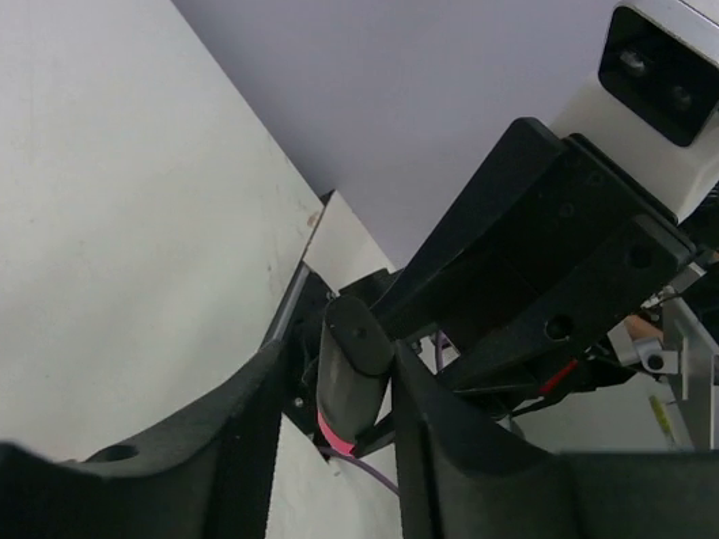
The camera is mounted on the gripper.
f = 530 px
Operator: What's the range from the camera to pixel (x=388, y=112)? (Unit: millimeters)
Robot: Approximately 709 mm
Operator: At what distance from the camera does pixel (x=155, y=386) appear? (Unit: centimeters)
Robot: Approximately 39.2 cm
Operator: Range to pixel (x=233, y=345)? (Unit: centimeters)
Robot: Approximately 48.1 cm
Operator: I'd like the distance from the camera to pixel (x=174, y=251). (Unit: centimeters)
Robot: Approximately 46.8 cm
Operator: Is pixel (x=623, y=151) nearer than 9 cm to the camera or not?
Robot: Nope
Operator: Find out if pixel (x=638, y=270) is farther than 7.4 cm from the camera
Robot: Yep
